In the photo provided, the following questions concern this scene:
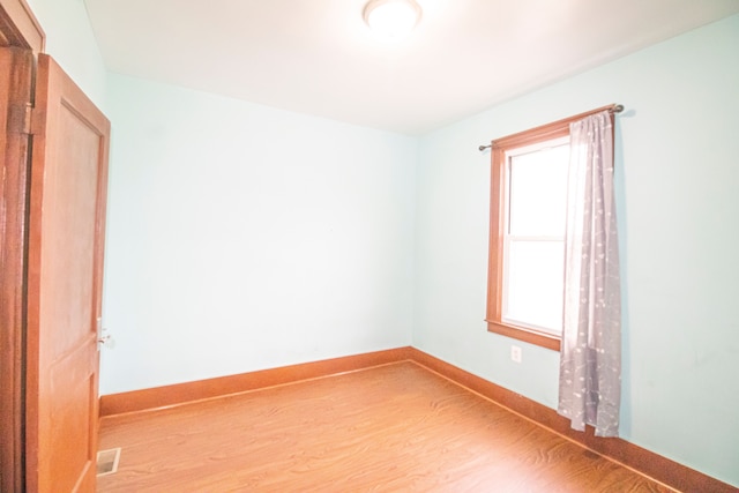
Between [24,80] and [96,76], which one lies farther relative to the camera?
[96,76]

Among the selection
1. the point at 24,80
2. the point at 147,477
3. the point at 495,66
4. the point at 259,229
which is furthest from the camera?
the point at 259,229

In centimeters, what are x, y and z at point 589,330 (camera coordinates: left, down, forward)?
(-139, 53, 210)

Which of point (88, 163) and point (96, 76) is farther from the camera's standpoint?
point (96, 76)

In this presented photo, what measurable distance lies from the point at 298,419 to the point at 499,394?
5.45 ft

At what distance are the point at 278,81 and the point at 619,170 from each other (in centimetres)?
243

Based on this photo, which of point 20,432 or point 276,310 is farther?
point 276,310

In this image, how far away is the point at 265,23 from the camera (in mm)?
1848

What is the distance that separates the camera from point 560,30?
184 centimetres

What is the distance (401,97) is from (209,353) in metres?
2.69

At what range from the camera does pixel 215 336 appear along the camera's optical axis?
2.83 meters

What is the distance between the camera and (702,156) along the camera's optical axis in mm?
1791

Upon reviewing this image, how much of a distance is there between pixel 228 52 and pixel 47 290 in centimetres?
173

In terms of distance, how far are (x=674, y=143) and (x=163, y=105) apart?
11.3 feet

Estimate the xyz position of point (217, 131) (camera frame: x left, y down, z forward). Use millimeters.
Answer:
(1275, -970, 2797)

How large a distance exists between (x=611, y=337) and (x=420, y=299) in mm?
1939

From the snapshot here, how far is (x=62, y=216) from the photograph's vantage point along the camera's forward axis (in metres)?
1.28

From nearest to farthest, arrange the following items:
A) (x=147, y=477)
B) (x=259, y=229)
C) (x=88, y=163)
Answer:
1. (x=88, y=163)
2. (x=147, y=477)
3. (x=259, y=229)

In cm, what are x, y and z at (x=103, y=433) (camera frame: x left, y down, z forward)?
(180, 127, 226)

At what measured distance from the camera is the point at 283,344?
312cm

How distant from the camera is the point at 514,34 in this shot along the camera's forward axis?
1.88 m

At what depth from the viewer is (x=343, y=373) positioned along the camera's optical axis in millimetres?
3395

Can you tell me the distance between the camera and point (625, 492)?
1.82m
